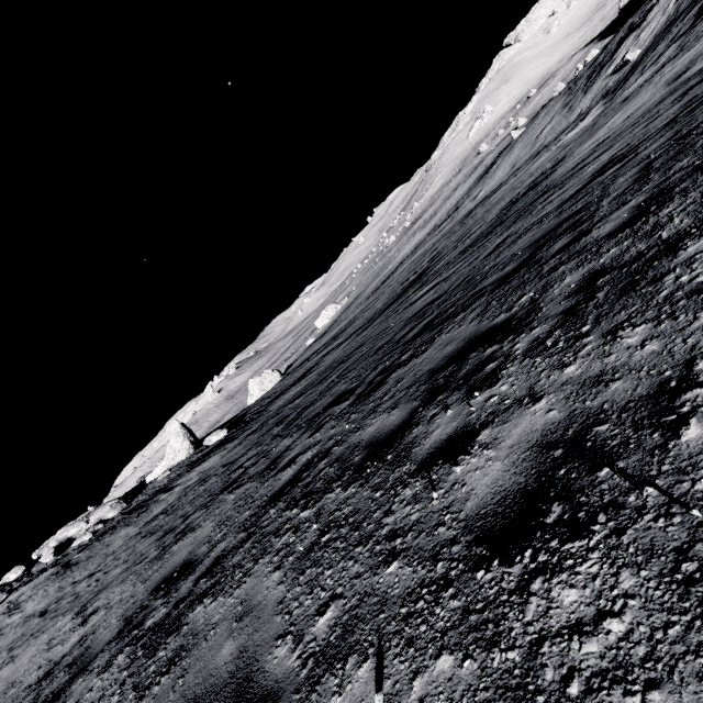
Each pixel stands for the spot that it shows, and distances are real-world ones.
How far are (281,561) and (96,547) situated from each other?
1518 centimetres

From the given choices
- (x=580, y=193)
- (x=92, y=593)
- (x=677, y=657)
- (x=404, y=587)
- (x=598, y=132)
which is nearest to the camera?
(x=677, y=657)

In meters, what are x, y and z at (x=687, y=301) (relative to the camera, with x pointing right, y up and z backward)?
(2.21, 0.33, -2.32)

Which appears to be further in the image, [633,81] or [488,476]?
[633,81]

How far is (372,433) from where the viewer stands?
14.8 ft

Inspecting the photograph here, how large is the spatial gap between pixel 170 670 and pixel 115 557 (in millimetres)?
10038

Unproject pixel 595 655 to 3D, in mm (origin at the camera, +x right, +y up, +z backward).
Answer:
(839, -1043, -1207)

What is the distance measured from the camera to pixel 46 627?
8906 mm

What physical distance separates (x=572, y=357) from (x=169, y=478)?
63.4ft

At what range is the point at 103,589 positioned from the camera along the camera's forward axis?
8445mm

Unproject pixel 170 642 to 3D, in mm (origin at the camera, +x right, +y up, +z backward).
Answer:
(-1916, -3080, -3727)

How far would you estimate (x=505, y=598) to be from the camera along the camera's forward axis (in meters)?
1.58

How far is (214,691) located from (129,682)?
2.00 meters

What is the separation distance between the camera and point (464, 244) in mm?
16797

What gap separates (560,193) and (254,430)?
45.2 ft

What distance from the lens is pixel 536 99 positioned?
242 feet

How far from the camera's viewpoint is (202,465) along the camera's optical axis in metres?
15.3

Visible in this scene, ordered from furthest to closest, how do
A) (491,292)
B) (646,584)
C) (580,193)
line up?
(580,193) → (491,292) → (646,584)

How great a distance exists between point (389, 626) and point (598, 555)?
1136mm

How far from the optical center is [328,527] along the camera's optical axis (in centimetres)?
329

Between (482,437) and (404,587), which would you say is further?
(482,437)

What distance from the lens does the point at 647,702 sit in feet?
3.41

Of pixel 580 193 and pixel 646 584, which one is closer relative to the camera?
pixel 646 584
